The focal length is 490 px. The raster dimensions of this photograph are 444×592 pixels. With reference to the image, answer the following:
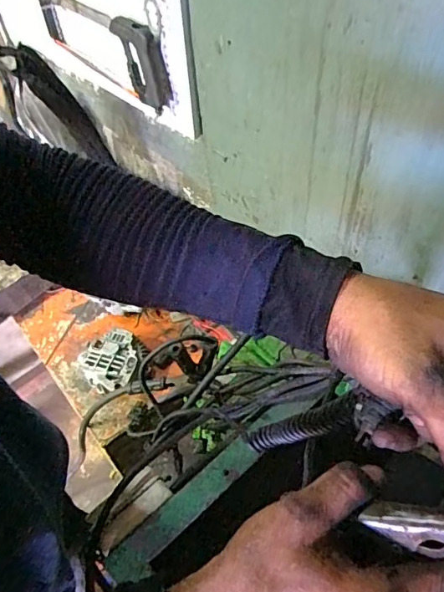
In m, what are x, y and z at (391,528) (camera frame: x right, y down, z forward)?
(0.091, 0.124, 0.256)

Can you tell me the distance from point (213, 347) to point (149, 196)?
17.34 inches

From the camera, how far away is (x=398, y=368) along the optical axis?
240 mm

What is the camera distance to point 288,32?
67.2 centimetres

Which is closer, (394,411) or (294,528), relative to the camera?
(294,528)

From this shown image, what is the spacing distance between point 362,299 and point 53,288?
1.031 m

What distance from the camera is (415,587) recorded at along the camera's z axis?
23.9cm

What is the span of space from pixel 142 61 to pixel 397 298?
2.706 feet

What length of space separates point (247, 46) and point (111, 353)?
1.993 ft

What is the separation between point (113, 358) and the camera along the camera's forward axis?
3.235 ft

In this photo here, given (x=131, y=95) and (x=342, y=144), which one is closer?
(x=342, y=144)

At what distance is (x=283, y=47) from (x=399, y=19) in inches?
7.47

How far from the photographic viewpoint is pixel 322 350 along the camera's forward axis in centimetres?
29.3

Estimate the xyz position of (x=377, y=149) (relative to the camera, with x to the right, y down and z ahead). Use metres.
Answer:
(0.215, -0.202, 0.680)

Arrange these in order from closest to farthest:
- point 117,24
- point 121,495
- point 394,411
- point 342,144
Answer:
point 394,411 < point 121,495 < point 342,144 < point 117,24

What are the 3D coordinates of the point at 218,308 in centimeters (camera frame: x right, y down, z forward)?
(-0.2, 0.8, 31.6)

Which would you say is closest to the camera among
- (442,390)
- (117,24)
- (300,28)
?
(442,390)

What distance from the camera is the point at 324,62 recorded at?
659 millimetres

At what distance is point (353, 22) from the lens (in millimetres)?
594

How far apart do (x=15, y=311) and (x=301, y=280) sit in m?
1.002

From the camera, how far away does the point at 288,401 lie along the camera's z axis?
0.629 meters

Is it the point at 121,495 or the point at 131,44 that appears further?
the point at 131,44

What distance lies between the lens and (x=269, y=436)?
50.5 centimetres
